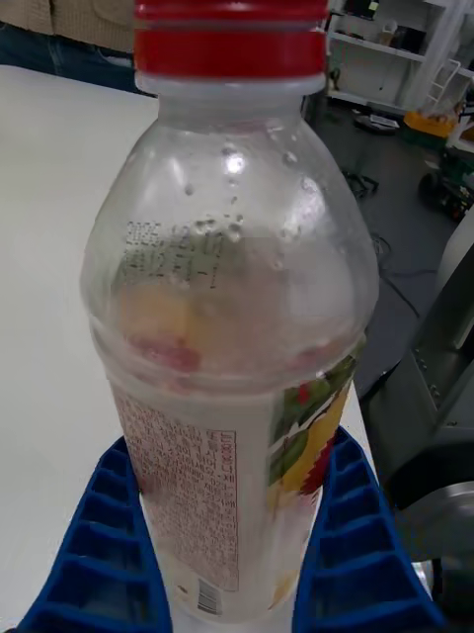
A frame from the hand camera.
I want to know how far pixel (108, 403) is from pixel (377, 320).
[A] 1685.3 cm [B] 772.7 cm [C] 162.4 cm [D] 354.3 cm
[C] 162.4 cm
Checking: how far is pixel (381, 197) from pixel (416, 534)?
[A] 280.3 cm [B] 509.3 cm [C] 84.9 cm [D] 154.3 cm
[A] 280.3 cm
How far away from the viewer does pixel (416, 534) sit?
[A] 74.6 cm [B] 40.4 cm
[B] 40.4 cm
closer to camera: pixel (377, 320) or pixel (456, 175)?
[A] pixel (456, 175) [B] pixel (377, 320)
[B] pixel (377, 320)
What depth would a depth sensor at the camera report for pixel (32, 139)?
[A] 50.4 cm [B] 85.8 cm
[A] 50.4 cm
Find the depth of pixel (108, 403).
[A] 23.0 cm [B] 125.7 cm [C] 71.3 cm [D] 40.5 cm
[A] 23.0 cm
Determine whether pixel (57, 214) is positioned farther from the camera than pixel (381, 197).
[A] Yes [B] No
[B] No
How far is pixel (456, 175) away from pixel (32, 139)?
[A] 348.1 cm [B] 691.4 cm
[A] 348.1 cm
